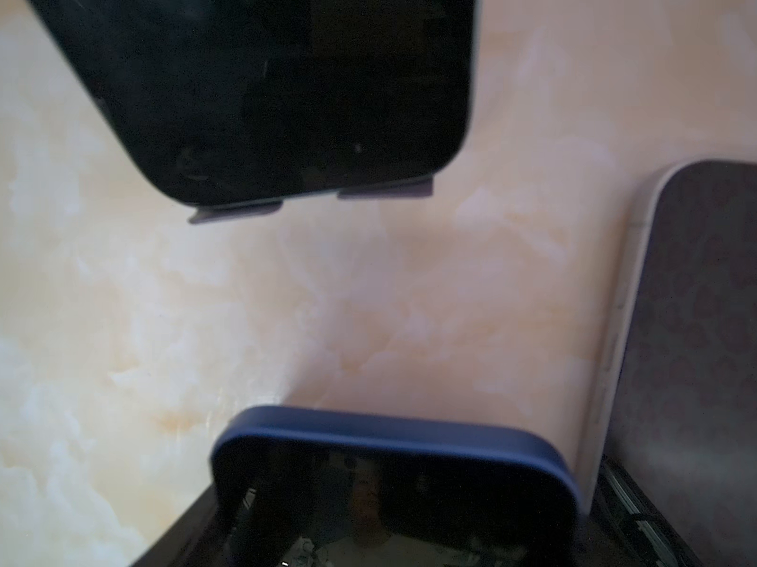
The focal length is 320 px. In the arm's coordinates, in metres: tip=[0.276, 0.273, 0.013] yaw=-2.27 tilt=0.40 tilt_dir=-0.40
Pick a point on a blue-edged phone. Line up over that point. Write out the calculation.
Blue-edged phone: pixel (336, 489)
Going straight down, the gripper lands at: (378, 452)
Error right in the picture ~ -0.006 m
Error up in the picture ~ 0.010 m (measured parallel to the ground, though from here the point appears below the landing spot)
Picture right, in the arm's axes = (cos(yaw), sin(yaw)) = (cos(-2.27), sin(-2.27)) = (-0.644, -0.765)
Picture up, in the arm's axes = (-sin(yaw), cos(yaw)) = (0.765, -0.644)
Move = error right * picture right + error up * picture up = -0.006 * (-0.644, -0.765) + 0.010 * (0.765, -0.644) = (0.012, -0.002) m
Target = tip + move = (0.276, 0.273) + (0.012, -0.002) = (0.288, 0.271) m
Distance to move = sqrt(0.012**2 + (-0.002)**2) = 0.012 m
Lined up before moving (within 0.02 m)? 0.012 < 0.02, so yes
